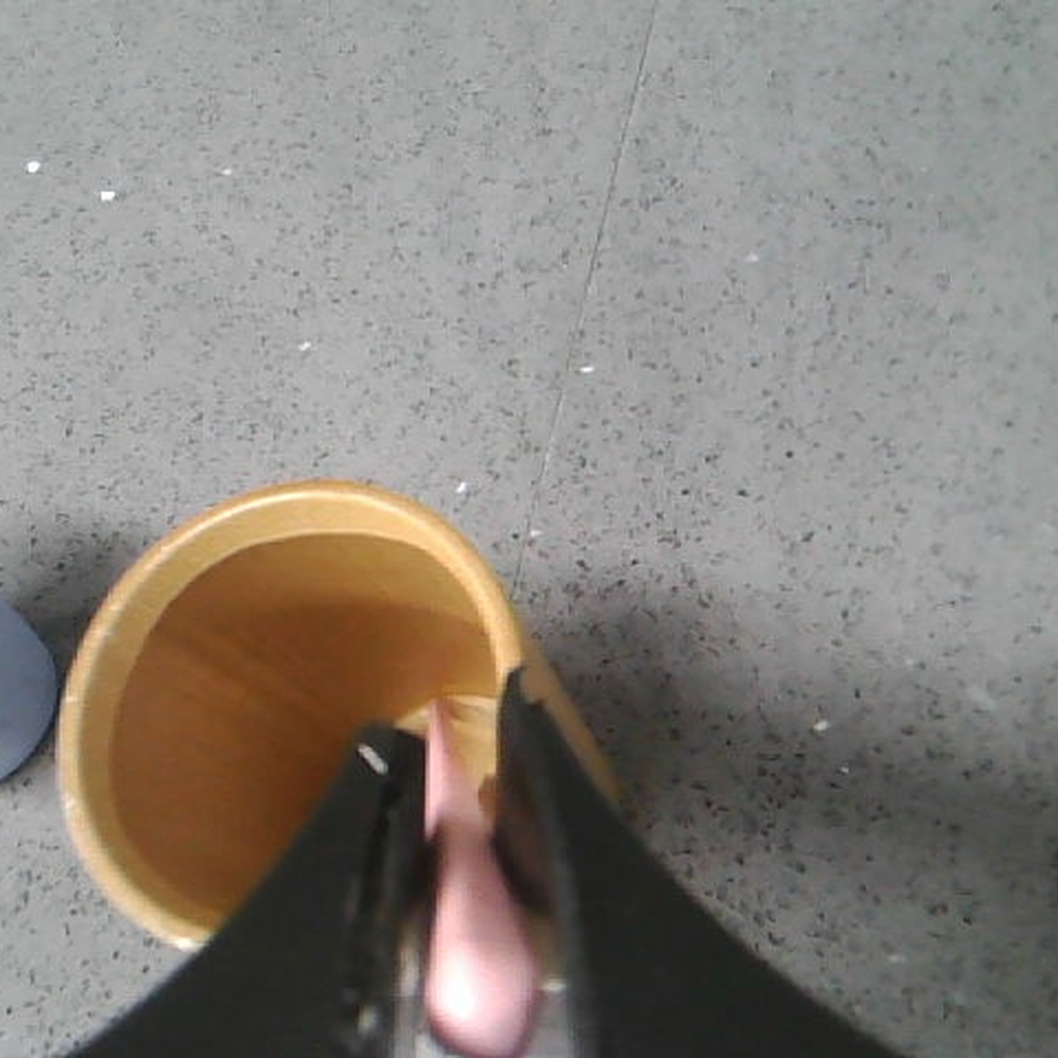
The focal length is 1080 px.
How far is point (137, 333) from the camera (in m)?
0.407
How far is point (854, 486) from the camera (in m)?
0.303
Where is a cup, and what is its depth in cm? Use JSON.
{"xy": [307, 611], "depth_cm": 22.8}
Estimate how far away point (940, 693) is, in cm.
27.4
